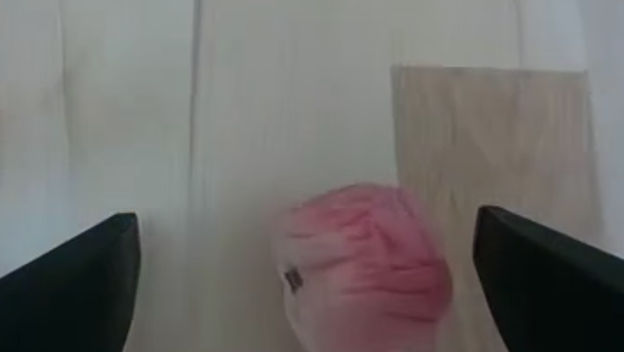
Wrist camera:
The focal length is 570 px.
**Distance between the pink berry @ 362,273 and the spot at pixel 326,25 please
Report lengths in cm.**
5.7

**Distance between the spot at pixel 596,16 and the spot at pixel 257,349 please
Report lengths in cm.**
10.8

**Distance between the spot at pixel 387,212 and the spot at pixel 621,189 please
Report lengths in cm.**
6.4

